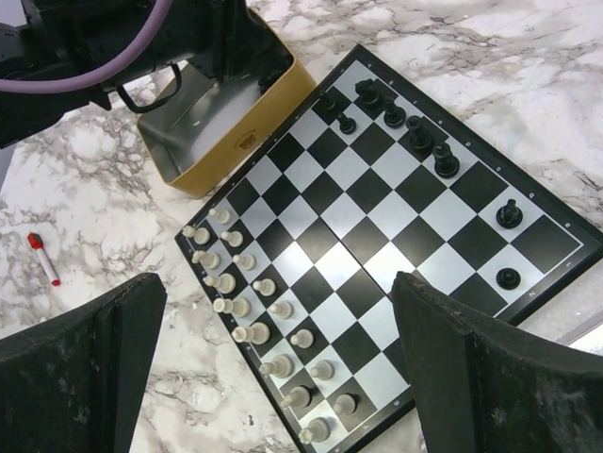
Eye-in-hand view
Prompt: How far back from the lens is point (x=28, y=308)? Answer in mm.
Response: Roughly 572 millimetres.

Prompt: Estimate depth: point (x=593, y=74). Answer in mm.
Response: Roughly 324 millimetres.

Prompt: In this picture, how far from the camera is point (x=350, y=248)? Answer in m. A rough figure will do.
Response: Roughly 0.36 metres.

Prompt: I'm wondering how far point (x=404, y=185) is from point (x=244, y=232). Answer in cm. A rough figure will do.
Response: Roughly 16 centimetres.

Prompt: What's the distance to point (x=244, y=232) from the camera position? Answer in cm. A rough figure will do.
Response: Roughly 41 centimetres.

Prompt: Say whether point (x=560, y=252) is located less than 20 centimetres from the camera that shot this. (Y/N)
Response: N.

